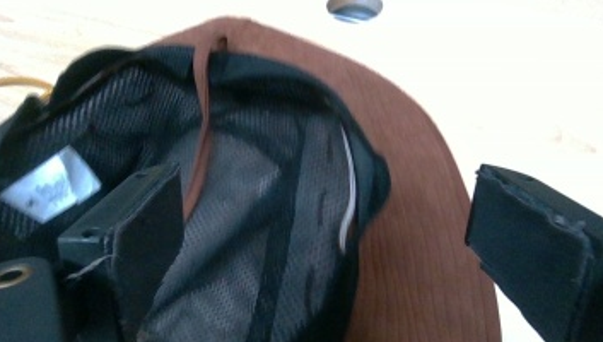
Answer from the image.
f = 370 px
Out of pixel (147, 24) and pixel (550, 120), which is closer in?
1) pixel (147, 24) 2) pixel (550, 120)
2
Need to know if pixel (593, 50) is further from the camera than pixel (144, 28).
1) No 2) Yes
1
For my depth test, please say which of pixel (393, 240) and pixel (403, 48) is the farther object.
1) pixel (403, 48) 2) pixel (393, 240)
1
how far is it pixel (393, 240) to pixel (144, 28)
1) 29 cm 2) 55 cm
1
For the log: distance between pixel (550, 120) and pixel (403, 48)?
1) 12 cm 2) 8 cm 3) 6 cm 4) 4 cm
1
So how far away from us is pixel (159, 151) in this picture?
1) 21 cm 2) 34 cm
1
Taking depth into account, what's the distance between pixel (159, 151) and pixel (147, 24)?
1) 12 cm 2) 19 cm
2
